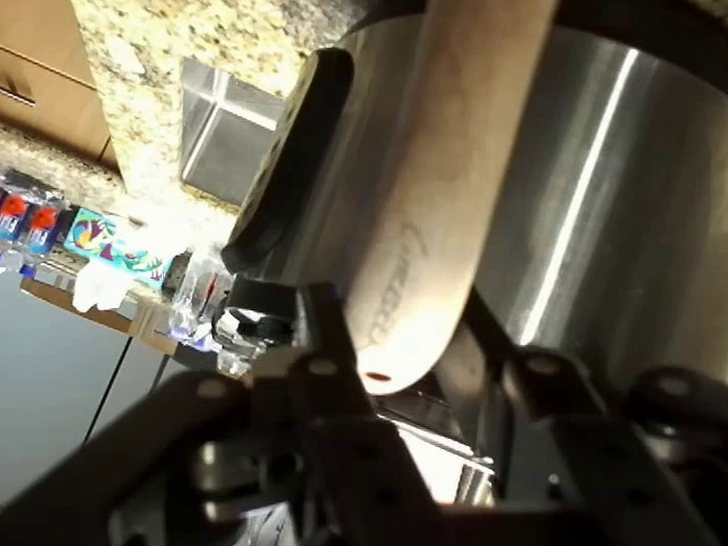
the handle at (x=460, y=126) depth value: 154 millimetres
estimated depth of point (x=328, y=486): 93 millimetres
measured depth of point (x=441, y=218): 155 millimetres
